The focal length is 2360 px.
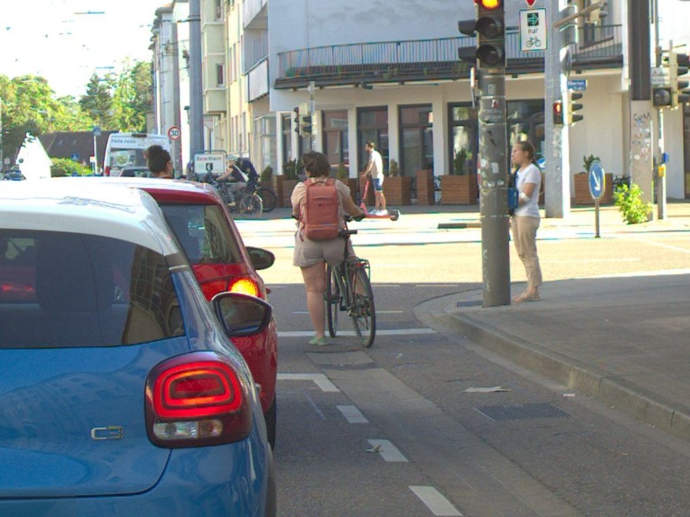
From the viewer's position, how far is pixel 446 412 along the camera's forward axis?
1511 centimetres

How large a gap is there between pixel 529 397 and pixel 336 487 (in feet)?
14.3

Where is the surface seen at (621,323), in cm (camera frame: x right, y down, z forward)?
(230, 54, 1975)

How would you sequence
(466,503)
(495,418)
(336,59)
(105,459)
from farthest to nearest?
(336,59) > (495,418) > (466,503) > (105,459)

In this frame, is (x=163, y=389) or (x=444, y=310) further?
(x=444, y=310)

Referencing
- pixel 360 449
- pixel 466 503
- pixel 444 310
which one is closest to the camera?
pixel 466 503

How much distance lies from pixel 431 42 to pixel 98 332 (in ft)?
225

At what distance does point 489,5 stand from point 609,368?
58917 millimetres

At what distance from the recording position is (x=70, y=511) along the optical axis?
18.2 ft

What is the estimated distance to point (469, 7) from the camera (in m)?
74.1

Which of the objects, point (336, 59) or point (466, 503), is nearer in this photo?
point (466, 503)

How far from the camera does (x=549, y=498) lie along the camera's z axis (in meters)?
11.2

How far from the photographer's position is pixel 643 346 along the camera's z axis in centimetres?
1755

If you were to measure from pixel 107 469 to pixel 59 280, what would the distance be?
48cm

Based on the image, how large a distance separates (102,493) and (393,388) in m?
11.5

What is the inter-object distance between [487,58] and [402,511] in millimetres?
64223

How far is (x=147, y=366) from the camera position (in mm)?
5780

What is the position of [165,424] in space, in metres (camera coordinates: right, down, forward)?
(-0.43, 0.40, 5.68)

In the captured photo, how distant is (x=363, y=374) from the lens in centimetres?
1801

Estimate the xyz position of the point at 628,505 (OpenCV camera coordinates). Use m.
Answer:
(1.27, 1.10, 10.64)

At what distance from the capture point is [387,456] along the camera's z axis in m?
12.6

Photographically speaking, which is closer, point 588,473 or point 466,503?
point 466,503

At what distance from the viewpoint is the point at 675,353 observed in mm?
16909
